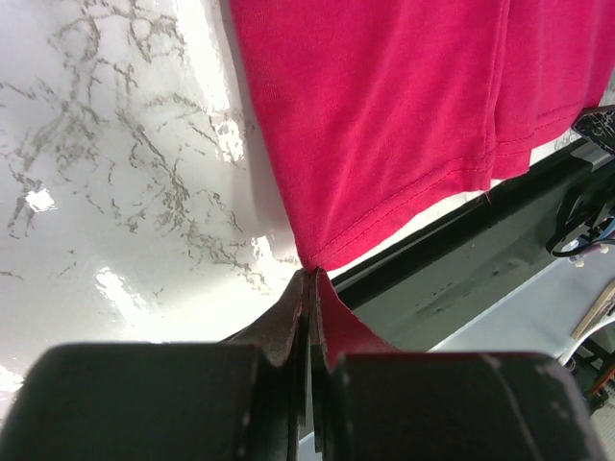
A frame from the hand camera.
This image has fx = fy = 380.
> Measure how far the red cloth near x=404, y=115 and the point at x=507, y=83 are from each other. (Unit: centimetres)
6.1 centimetres
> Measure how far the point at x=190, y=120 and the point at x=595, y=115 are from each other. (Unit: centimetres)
23.6 centimetres
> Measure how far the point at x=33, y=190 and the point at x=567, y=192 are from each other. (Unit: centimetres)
33.8 centimetres
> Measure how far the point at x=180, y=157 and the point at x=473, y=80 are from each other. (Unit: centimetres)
12.8 centimetres
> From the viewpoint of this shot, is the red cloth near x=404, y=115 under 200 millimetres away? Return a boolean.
True
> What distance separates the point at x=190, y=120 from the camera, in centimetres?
11.1 centimetres
